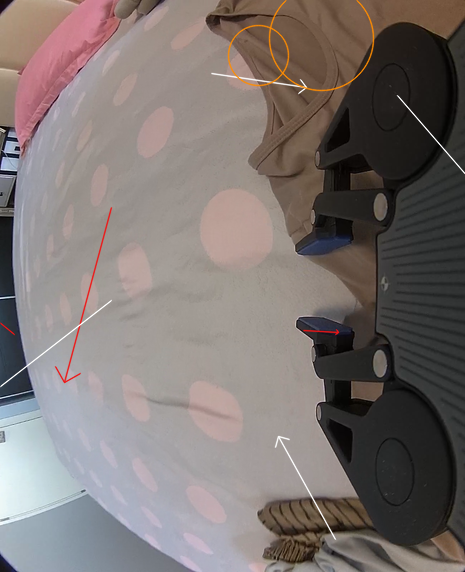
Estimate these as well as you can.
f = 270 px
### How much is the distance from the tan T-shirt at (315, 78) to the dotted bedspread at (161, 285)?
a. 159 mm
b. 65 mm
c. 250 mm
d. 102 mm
c

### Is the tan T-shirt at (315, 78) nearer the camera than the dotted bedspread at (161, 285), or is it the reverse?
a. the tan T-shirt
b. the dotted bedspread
a

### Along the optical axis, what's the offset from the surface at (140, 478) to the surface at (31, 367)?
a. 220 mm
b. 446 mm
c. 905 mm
b

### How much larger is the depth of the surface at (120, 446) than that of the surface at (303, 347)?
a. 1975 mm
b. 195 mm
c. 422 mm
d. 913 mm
b

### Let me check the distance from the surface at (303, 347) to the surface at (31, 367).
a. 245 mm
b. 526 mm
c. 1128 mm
c

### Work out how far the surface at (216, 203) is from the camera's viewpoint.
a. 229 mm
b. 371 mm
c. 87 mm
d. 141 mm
a

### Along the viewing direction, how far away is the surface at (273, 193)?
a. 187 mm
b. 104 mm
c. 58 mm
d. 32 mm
a

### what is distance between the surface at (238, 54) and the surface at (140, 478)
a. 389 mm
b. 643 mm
b

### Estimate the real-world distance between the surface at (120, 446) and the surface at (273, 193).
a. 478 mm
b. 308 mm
a

